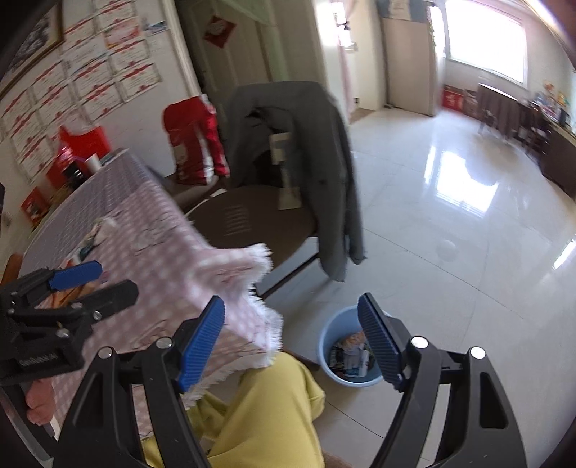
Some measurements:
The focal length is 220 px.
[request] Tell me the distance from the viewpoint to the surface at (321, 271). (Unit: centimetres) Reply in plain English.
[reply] The surface at (321, 271) has a depth from the camera of 102.3cm.
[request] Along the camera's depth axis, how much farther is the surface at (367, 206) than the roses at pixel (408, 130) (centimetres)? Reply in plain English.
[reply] I can't find the roses in this picture.
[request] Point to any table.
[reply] (162, 244)
